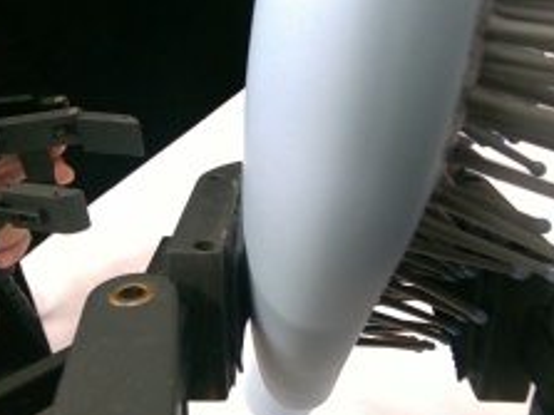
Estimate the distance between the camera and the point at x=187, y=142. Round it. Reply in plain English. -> The picture puts the point at x=187, y=142 at a depth of 58 cm.
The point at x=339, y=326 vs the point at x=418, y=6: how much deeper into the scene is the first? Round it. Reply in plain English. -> Along the viewing axis, the point at x=339, y=326 lies beyond the point at x=418, y=6 by 3 cm.
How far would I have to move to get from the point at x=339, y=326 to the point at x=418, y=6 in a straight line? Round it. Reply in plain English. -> distance from the point at x=339, y=326 to the point at x=418, y=6 is roughly 4 cm
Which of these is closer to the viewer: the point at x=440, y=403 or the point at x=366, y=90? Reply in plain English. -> Of the two, the point at x=440, y=403 and the point at x=366, y=90, the one nearest the camera is the point at x=366, y=90.
